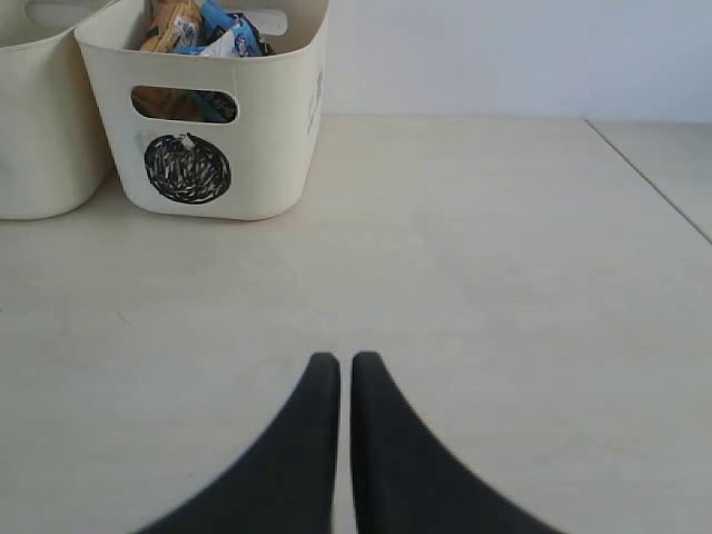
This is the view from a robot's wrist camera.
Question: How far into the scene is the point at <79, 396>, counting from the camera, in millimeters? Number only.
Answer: 322

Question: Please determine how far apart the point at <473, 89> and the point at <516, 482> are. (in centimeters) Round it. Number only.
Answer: 49

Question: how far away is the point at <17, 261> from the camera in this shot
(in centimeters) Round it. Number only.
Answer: 42

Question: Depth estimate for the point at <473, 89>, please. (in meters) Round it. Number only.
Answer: 0.66

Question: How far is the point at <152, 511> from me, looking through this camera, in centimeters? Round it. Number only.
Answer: 27

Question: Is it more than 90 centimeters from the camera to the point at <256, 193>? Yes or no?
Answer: No

